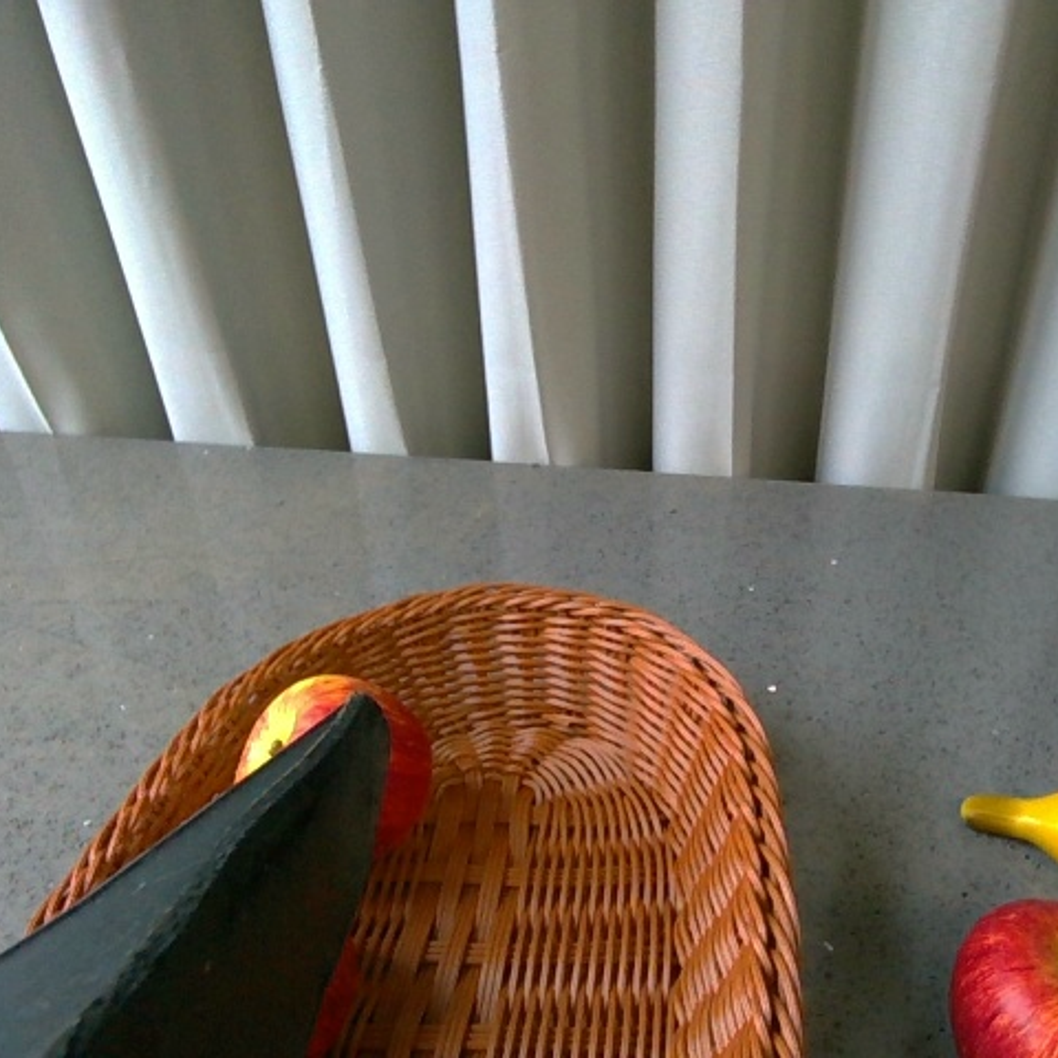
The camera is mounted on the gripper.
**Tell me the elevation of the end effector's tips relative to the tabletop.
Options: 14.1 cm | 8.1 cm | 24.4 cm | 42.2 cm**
24.4 cm

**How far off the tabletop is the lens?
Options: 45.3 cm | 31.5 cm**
31.5 cm

